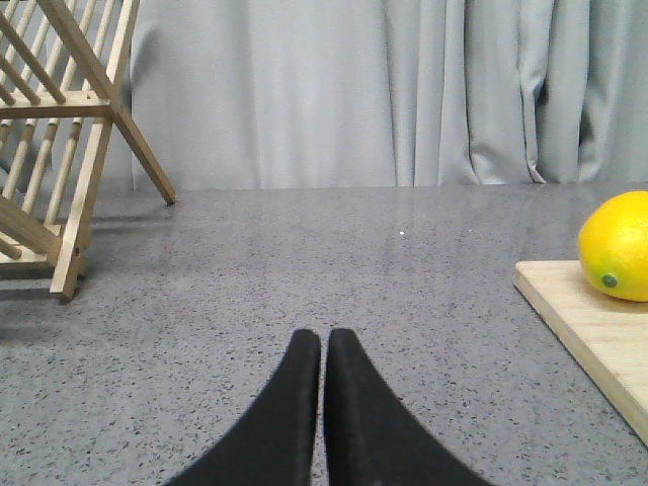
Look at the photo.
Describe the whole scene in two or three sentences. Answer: A speckled grey surface stretches across the view, with a slatted wooden rack on the left and a yellow, rounded object resting on a light wooden board on the right. A pale grey curtain hangs behind it. A dark gripper part reaches in from the bottom edge.
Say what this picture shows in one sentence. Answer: It shows a speckled grey countertop with a wooden rack on the left, a yellow object on a wooden board on the right, and a dark gripper part at the bottom.
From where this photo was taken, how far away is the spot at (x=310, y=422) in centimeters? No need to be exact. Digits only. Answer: 8
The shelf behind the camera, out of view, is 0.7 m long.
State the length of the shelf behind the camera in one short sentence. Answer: The shelf is 0.7 m long.
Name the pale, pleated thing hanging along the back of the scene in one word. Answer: Curtain
